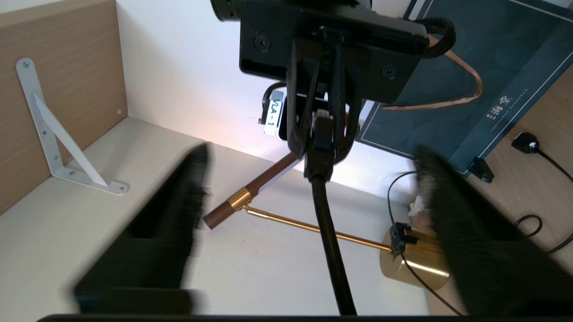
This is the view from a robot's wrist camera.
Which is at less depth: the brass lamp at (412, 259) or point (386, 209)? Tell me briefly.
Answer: The brass lamp at (412, 259) is closer to the camera.
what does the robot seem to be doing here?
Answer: handling a black cable
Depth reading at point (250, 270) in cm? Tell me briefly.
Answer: Depth: 58.4 cm.
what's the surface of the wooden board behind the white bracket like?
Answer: it's a light brown wood with a fairly plain, fine grain.
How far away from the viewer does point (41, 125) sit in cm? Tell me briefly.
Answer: Approximately 53.1 cm.
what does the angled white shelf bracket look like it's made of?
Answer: painted metal
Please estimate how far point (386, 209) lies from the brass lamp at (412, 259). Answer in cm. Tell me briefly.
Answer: Straight line: 24.1 cm.
